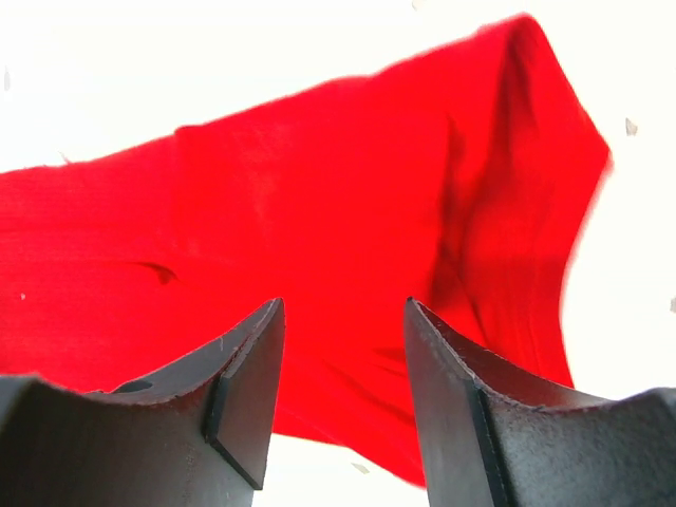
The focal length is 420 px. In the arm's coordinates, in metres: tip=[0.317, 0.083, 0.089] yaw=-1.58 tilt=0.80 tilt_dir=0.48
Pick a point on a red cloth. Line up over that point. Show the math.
Red cloth: pixel (435, 179)
Where the gripper would land: (401, 273)
Gap right in the picture ≈ 0.018 m
Gap up in the picture ≈ 0.046 m
Picture right, in the arm's axes = (cos(yaw), sin(yaw)) = (cos(-1.58), sin(-1.58)) = (-0.009, -1.000)
Picture up, in the arm's axes = (-sin(yaw), cos(yaw)) = (1.000, -0.009)
Move = gap right × picture right + gap up × picture up = 0.018 × (-0.009, -1.000) + 0.046 × (1.000, -0.009) = (0.046, -0.018) m
Goal = tip + move = (0.317, 0.083) + (0.046, -0.018) = (0.363, 0.065) m
Length of the move = √(0.046² + (-0.018)²) = 0.049 m
Lined up before moving (within 0.02 m)? 0.049 ≥ 0.02, so no
